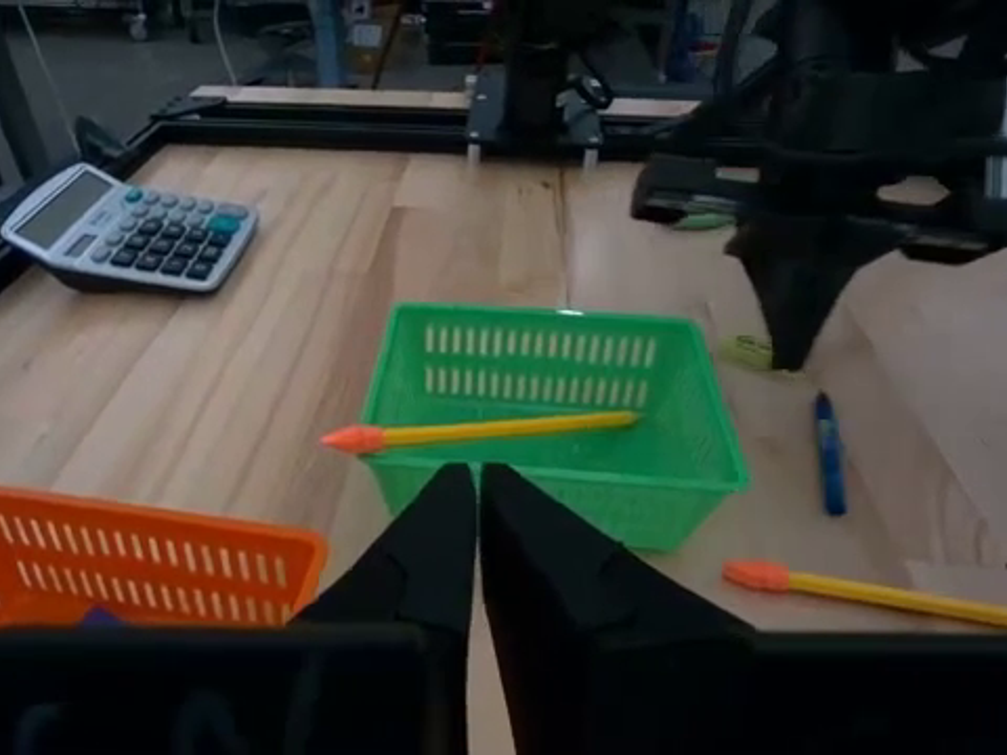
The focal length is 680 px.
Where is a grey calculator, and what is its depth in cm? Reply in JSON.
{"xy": [122, 238], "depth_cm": 47.7}
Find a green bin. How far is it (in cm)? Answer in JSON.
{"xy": [477, 363], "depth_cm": 36.1}
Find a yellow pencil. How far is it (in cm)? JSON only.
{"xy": [361, 439], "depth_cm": 26.6}
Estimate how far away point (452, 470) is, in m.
0.10
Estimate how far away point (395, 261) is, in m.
0.49
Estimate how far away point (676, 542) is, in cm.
28.8
